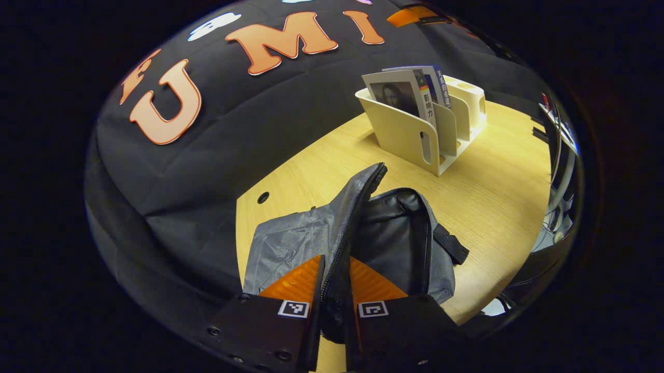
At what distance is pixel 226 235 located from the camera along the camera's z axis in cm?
67.2

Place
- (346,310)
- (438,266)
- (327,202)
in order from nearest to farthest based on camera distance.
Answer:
(346,310) → (438,266) → (327,202)

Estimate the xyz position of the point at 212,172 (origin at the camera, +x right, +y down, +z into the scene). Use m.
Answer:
(-0.471, -0.078, 0.543)

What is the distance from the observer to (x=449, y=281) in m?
0.151

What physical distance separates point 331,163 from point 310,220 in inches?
9.41

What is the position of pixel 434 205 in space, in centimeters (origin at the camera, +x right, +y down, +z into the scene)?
(20.0, 3.5, 27.2)

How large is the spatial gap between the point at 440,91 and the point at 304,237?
0.448 meters

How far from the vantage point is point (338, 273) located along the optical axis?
106 mm

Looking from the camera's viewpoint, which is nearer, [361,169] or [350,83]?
[361,169]

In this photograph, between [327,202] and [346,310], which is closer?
[346,310]

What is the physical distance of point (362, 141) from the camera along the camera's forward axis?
1.714 feet

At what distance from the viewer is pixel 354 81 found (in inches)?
21.36

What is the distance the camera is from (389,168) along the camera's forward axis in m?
0.392

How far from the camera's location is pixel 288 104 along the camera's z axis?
529 mm

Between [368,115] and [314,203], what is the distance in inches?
11.65

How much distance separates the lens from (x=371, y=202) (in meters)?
0.295

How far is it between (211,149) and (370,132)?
592 mm

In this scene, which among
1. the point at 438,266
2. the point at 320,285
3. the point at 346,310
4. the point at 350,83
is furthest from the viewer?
the point at 350,83

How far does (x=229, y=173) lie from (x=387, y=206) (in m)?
0.601

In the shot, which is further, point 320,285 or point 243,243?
point 243,243

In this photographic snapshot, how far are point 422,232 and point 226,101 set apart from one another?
2.231ft

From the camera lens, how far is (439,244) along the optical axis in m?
0.196

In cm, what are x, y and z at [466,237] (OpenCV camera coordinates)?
(23.3, 9.2, 20.3)
